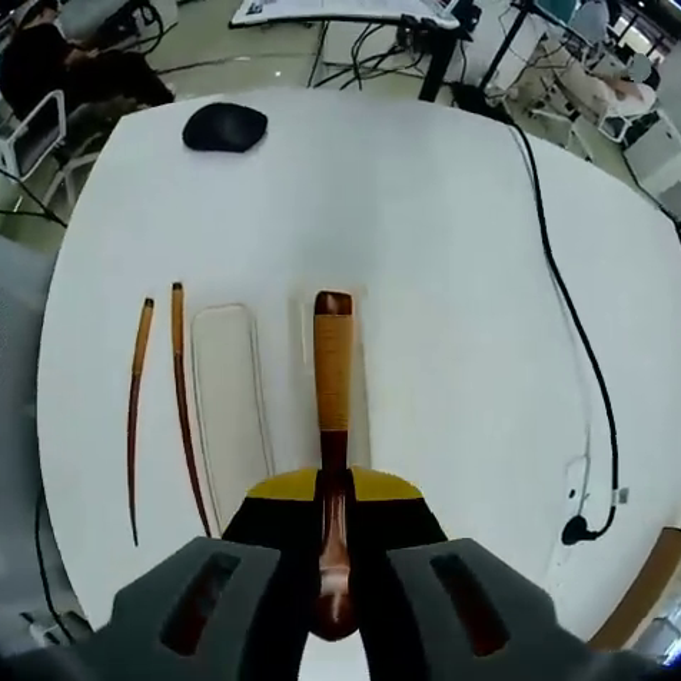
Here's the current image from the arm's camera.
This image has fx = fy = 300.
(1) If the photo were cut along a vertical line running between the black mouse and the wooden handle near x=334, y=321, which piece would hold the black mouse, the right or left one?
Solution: left
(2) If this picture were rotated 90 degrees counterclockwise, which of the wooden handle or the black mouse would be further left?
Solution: the black mouse
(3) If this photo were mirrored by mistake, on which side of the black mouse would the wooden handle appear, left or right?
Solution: left
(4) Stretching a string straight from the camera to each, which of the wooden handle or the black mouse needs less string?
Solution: the wooden handle
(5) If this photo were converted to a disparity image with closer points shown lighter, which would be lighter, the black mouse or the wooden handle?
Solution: the wooden handle
